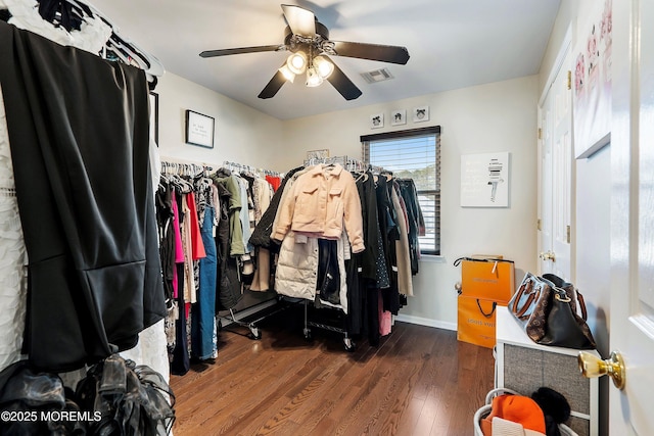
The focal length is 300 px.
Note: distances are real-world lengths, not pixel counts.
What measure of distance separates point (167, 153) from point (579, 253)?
3020mm

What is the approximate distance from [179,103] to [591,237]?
3.15 meters

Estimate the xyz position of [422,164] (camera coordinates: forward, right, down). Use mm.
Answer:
(3271, 1025, -570)

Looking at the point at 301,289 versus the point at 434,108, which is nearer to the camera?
the point at 301,289

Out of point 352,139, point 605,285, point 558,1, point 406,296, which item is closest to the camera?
point 605,285

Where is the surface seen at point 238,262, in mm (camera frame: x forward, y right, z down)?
(2580, -748, 381)

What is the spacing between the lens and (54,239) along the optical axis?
585mm

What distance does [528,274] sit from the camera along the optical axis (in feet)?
5.23

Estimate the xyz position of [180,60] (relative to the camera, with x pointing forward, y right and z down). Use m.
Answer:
(2.52, -1.21, -1.30)

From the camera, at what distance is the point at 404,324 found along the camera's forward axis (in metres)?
3.26

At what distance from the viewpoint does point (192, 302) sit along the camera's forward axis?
2148 mm

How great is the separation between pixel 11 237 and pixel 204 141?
2.70m

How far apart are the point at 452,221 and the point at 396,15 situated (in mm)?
1941

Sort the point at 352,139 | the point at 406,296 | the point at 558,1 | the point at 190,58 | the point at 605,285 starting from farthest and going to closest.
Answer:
the point at 352,139 > the point at 406,296 > the point at 190,58 > the point at 558,1 > the point at 605,285

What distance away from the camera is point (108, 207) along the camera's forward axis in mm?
679

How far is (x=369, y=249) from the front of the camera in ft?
7.69

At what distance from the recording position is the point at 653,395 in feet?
1.51

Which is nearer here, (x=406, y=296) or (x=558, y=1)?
(x=558, y=1)

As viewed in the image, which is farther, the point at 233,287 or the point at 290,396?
the point at 233,287

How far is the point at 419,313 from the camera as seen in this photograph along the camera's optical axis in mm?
3256

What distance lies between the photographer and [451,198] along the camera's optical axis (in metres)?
3.10

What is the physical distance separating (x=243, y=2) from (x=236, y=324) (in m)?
2.78

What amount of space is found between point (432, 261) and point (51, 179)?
10.3ft
